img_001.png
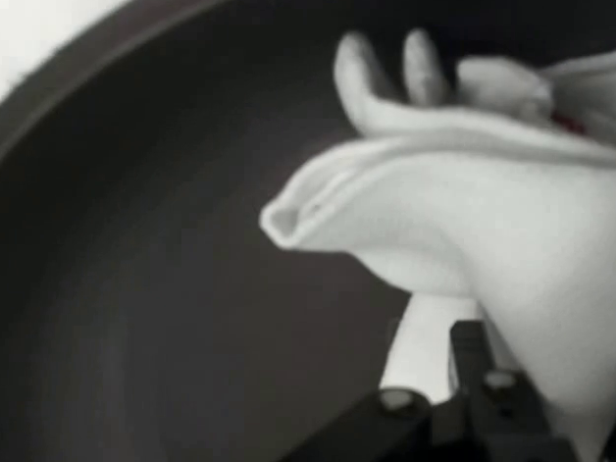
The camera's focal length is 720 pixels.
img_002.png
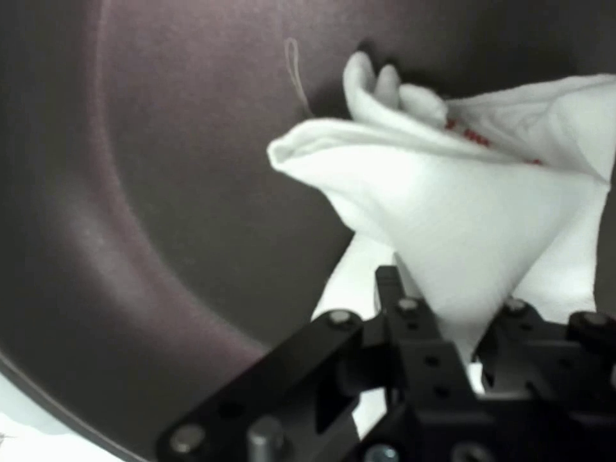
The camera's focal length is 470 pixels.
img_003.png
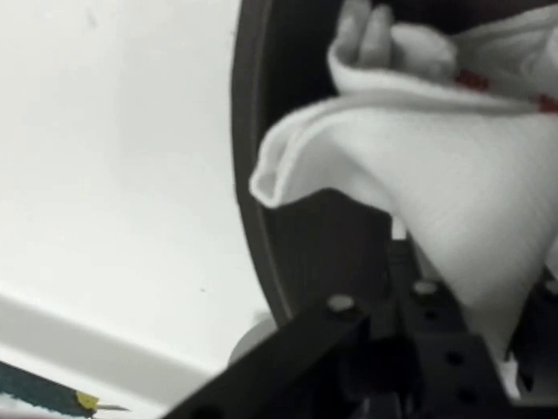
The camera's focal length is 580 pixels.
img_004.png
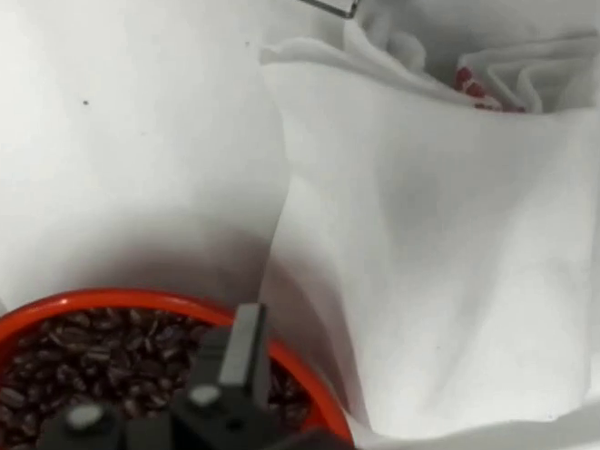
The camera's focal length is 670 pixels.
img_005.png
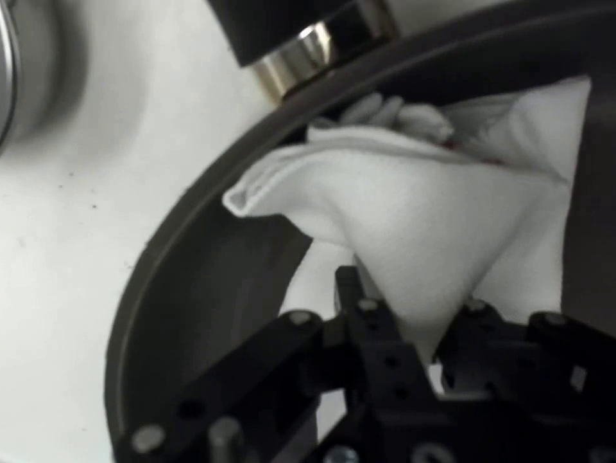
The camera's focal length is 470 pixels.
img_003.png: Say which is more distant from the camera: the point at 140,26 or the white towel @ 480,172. That would be the point at 140,26.
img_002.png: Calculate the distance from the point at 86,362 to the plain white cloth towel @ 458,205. Close to 14.9 centimetres.
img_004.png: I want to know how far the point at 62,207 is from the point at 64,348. ~5.9 centimetres
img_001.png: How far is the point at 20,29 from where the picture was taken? Estimated at 19.3 centimetres.
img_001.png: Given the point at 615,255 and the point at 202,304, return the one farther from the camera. The point at 202,304 is farther.
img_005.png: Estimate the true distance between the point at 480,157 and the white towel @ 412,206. My estimate is 3.6 centimetres.
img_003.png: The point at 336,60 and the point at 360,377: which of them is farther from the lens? That would be the point at 336,60.
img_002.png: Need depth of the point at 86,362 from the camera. The point at 86,362 sits about 18.5 centimetres away.
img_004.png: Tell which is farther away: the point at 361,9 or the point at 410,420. The point at 410,420 lies farther out.
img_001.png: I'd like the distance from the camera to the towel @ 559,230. Roughly 13.1 centimetres from the viewpoint.
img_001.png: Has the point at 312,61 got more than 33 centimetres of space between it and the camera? no
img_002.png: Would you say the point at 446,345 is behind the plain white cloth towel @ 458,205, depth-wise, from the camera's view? no
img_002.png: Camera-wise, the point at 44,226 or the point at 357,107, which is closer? The point at 357,107, by the look of it.
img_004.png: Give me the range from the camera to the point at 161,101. It's about 26.3 centimetres away.
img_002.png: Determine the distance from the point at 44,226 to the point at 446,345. Straight line: 14.6 centimetres.
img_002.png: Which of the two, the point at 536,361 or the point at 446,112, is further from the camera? The point at 446,112 is deeper.
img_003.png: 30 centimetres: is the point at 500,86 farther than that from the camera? no
